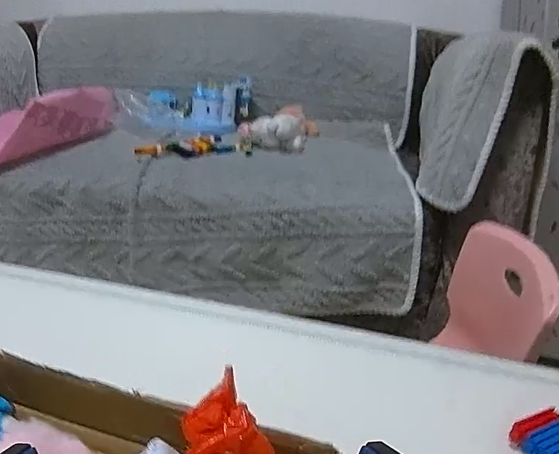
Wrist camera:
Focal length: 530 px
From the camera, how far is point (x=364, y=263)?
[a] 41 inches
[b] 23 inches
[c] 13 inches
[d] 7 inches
a
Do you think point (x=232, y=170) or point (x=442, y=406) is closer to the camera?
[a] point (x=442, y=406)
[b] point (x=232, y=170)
a
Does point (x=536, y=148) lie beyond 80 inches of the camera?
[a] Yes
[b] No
b
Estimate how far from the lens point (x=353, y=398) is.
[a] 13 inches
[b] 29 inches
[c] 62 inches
a
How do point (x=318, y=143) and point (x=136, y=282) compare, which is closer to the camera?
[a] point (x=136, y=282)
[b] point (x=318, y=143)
a
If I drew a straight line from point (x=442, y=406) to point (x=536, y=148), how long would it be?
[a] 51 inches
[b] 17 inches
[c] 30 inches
c
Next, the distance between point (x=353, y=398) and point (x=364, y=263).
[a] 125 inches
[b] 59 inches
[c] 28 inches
c
